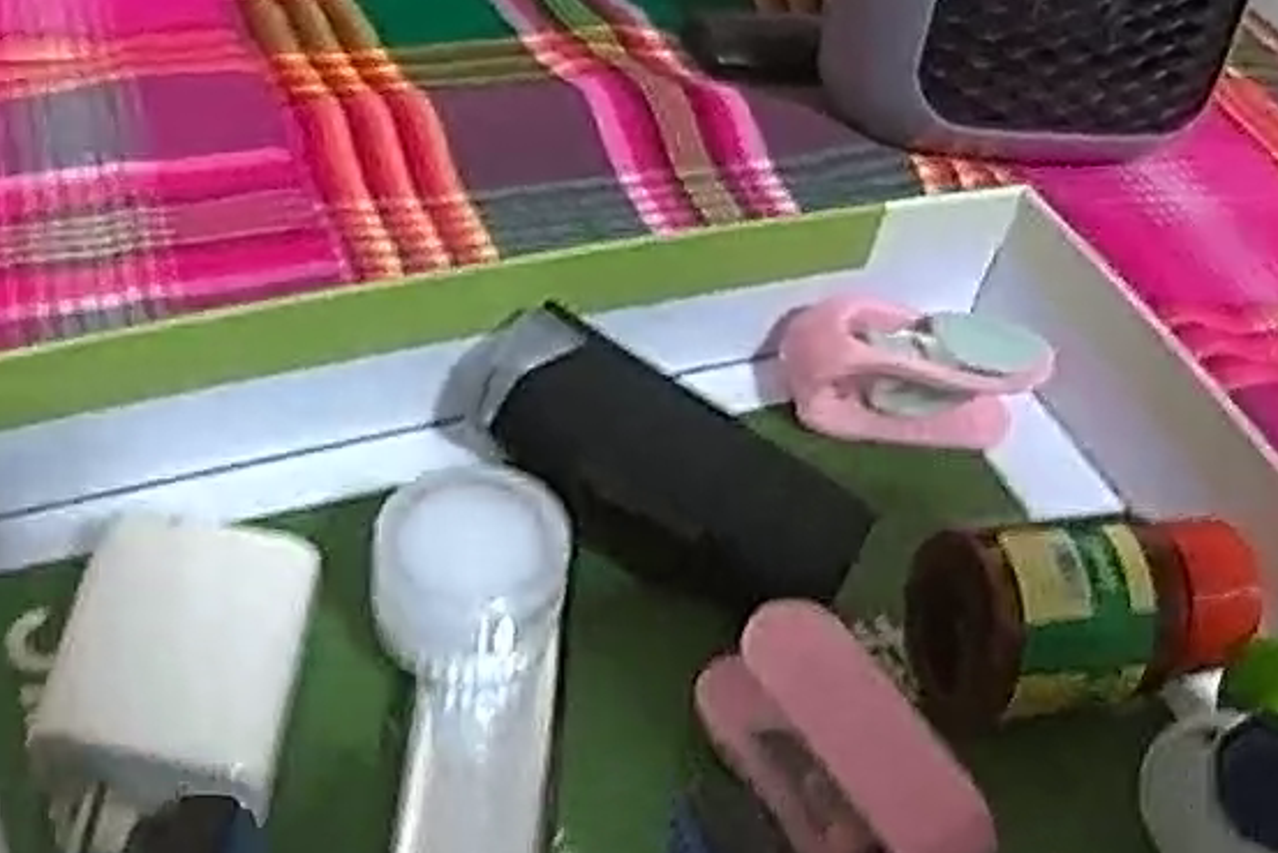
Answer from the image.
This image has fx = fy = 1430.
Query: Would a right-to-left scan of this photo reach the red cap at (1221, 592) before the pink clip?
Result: Yes
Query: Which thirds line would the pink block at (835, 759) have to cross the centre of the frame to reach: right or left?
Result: Left
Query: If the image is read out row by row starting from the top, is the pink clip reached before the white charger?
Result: Yes
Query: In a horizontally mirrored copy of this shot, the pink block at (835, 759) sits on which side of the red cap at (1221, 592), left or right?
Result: Right
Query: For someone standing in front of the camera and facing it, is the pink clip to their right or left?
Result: Left
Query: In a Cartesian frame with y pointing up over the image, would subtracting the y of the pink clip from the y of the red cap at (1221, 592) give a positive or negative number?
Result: Negative
